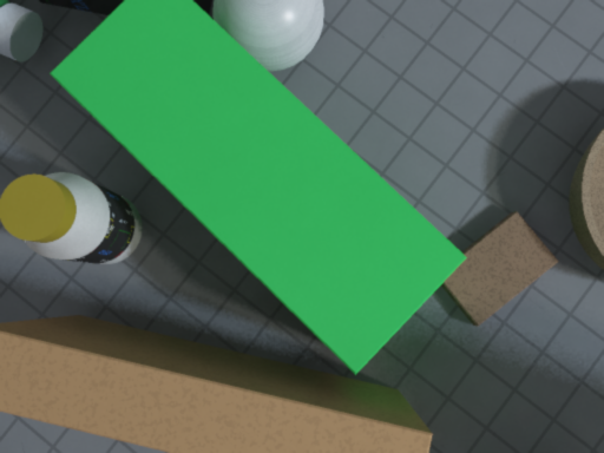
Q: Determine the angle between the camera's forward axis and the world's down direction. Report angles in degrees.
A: 6
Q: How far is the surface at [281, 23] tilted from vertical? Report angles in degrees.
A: 53
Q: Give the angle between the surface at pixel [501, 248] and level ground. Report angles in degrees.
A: 0
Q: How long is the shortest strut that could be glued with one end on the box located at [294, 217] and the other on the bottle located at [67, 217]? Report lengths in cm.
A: 2.6
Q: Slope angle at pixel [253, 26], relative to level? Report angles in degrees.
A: 37
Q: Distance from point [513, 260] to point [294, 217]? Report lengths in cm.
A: 14.4
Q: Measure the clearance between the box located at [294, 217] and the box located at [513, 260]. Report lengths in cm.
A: 0.4
